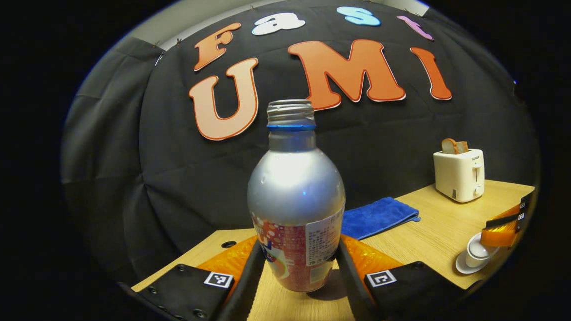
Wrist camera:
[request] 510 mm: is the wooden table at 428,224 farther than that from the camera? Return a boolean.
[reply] false
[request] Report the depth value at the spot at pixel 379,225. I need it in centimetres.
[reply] 31
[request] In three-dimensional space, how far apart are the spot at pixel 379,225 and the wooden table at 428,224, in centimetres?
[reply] 14
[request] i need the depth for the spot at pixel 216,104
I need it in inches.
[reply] 19
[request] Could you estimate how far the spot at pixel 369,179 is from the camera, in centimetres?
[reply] 45
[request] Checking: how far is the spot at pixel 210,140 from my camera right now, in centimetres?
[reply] 49
